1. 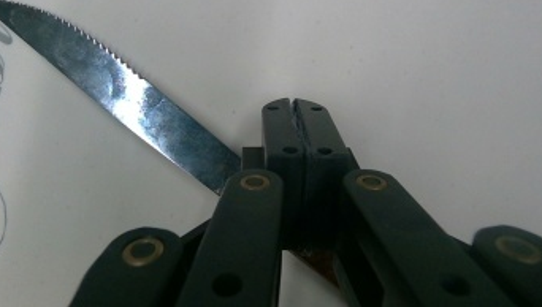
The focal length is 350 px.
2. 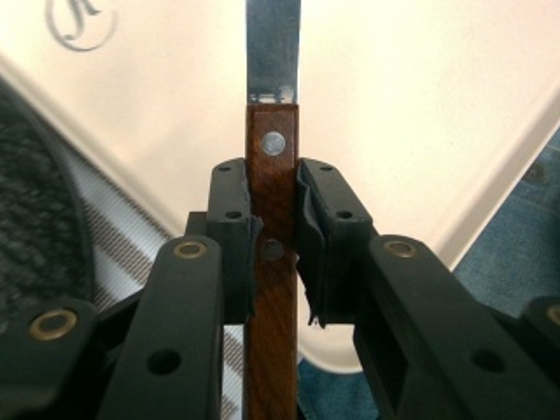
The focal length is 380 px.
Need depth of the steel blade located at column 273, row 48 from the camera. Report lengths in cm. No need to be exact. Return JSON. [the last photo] {"result_cm": 9}
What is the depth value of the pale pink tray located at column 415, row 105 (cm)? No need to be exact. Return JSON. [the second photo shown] {"result_cm": 22}
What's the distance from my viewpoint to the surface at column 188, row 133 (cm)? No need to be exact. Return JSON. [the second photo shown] {"result_cm": 18}
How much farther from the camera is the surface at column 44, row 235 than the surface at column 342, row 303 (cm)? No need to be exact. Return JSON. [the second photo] {"result_cm": 6}
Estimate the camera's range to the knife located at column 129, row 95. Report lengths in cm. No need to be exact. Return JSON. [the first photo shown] {"result_cm": 11}
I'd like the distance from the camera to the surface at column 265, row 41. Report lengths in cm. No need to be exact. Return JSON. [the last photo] {"result_cm": 9}
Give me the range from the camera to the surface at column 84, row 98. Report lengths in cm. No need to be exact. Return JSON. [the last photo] {"result_cm": 16}
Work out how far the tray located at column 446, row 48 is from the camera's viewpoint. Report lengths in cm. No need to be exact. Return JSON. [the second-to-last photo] {"result_cm": 11}
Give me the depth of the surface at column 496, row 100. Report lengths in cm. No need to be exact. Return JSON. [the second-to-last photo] {"result_cm": 11}
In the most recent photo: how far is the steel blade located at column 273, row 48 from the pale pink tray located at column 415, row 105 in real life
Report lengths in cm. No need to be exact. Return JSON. {"result_cm": 14}
